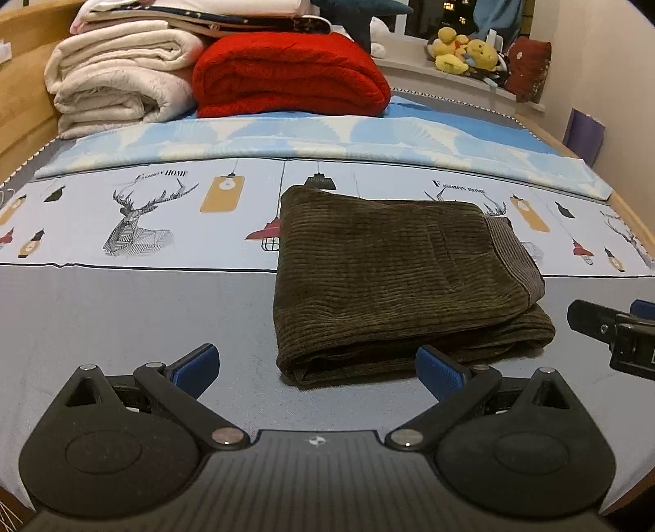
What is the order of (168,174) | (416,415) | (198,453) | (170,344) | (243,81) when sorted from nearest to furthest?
(198,453)
(416,415)
(170,344)
(168,174)
(243,81)

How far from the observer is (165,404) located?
0.225ft

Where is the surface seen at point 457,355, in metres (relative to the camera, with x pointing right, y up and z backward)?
(0.136, -0.080, -0.272)

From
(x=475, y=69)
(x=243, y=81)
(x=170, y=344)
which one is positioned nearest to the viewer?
(x=170, y=344)

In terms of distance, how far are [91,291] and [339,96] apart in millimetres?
767

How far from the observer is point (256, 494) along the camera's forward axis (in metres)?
0.043

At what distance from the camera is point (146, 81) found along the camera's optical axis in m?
0.630

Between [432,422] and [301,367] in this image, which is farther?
[301,367]

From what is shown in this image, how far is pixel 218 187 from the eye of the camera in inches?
19.95

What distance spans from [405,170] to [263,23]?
2.052 ft

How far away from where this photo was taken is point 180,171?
21.44 inches

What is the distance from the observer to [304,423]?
24.6cm

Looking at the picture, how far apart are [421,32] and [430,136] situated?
5.312 ft

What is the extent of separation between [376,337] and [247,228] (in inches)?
10.38

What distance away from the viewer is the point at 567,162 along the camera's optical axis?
0.764 metres

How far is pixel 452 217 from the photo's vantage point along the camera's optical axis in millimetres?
367

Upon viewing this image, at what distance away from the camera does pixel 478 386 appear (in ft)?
0.262

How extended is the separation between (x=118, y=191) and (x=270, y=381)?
49.7cm

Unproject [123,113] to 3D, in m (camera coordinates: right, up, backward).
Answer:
(-0.598, 0.493, -0.692)

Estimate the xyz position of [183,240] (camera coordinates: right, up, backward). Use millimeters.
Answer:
(-195, 50, -406)

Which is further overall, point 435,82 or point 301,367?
point 435,82

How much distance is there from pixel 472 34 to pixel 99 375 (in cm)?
226.5

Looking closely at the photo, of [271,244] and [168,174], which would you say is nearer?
[271,244]
